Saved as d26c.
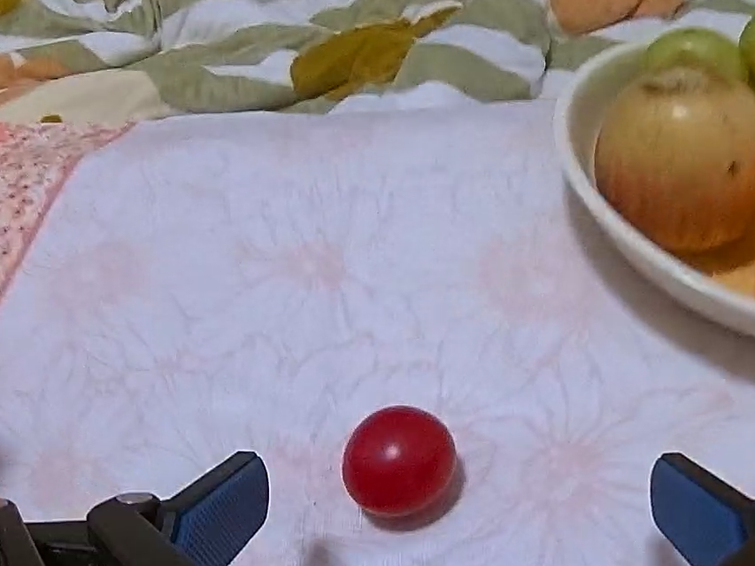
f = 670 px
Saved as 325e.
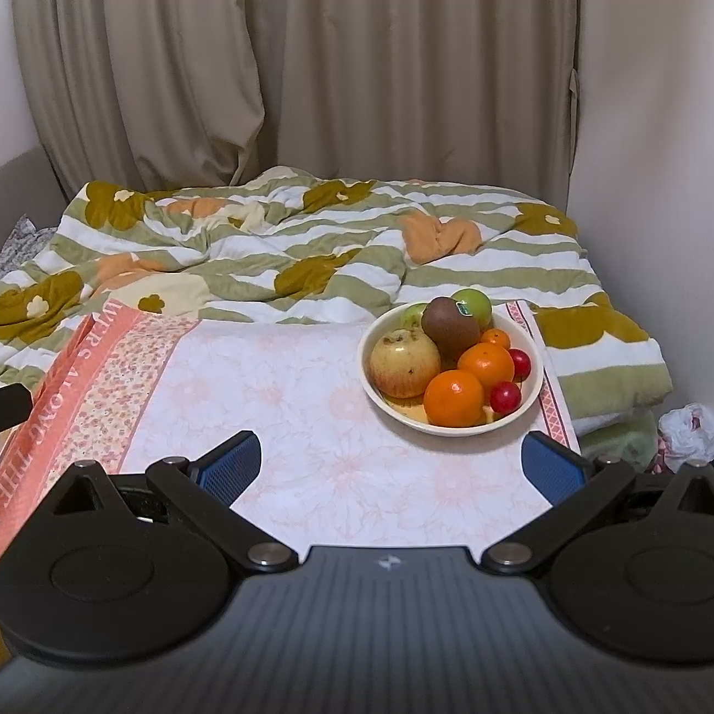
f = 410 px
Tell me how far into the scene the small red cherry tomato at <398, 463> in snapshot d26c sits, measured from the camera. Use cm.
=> 17.9cm
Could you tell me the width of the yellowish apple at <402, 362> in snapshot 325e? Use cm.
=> 7.3cm
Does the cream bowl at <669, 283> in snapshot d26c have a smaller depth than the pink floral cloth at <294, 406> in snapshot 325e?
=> yes
